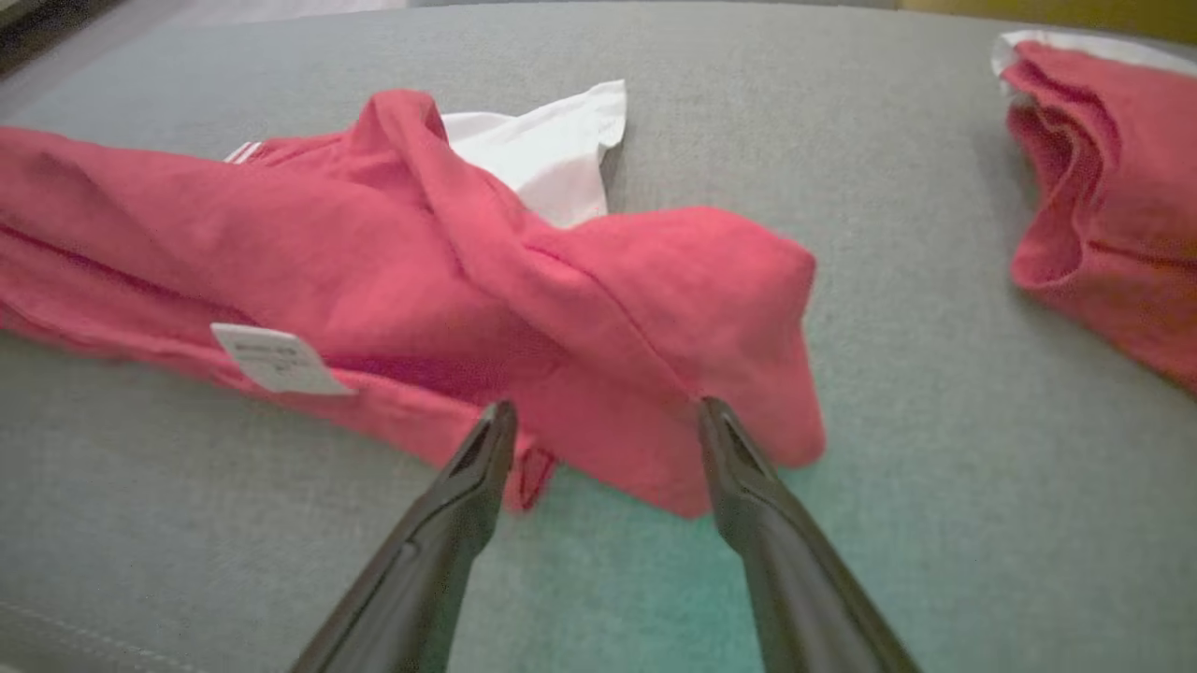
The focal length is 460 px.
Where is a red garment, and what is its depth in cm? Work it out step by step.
Position in the image: (355, 244)
Opposite edges: (361, 431), (457, 157)
Span in pixels = √((457 − 361)² + (431 − 157)²) = 290 px
Physical span ≈ 9.9 cm
Distance from the camera = focal length × physical span ÷ span in pixels = 460 × 9.9 ÷ 290 = 15.7 cm
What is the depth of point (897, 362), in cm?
17.1
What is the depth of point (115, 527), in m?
0.17
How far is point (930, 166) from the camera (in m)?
0.22
